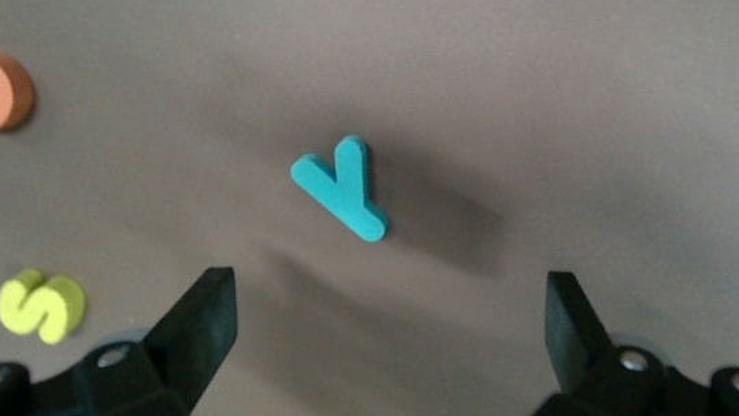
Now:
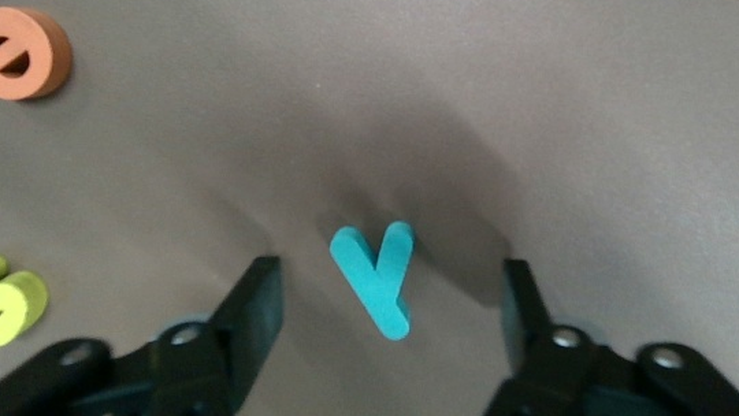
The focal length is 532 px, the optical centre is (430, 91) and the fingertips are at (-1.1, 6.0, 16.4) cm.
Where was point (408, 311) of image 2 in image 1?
[379, 211]
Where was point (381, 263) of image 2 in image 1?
[339, 175]
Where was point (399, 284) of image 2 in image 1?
[361, 188]
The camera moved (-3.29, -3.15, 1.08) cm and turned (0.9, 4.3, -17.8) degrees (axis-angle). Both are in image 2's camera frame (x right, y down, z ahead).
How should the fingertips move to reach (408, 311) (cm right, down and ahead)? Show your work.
Match in image 1: (379, 211)
Lens distortion: small
Without the rotation = (379, 211) rotated by (-0.9, -4.3, 17.8) degrees = (302, 193)
Disparity in y = 193 - 311 = -118 px
Pixels from centre = 193 - 91 = 102 px
Depth = (focal length × move down - pixels from centre × move ahead) / disparity = (532 × (-3.15) - 102 × 1.08) / (-118) = (-1675.8 - 110.16) / (-118) = -1785.96 / (-118) = 15.1 cm
Right of the camera = (x - centre x) × depth / focal length = (408 - 430) × 15.1 / 532 = -0.6 cm
Down from the camera = (y - centre y) × depth / focal length = (311 - 91) × 15.1 / 532 = 6.2 cm
Offset = (right, down, depth) - fingertips = (-0.6, 6.2, 15.1) - (-1.1, 6.0, 16.4) = (0.5, 0.2, -1.3) cm
Is that point where the fingertips would close? yes
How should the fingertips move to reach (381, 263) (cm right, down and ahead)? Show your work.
Match in image 1: (339, 175)
Lens distortion: small
Without the rotation = (339, 175) rotated by (-0.9, -4.3, 17.8) degrees = (274, 146)
Disparity in y = 146 - 263 = -117 px
Pixels from centre = 146 - 91 = 55 px
Depth = (focal length × move down - pixels from centre × move ahead) / disparity = (532 × (-3.15) - 55 × 1.08) / (-117) = (-1675.8 - 59.4) / (-117) = -1735.2 / (-117) = 14.8 cm
Right of the camera = (x - centre x) × depth / focal length = (381 - 430) × 14.8 / 532 = -1.4 cm
Down from the camera = (y - centre y) × depth / focal length = (263 - 91) × 14.8 / 532 = 4.8 cm
Offset = (right, down, depth) - fingertips = (-1.4, 4.8, 14.8) - (-1.1, 6.0, 16.4) = (-0.3, -1.2, -1.6) cm
Is that point where the fingertips would close? maybe
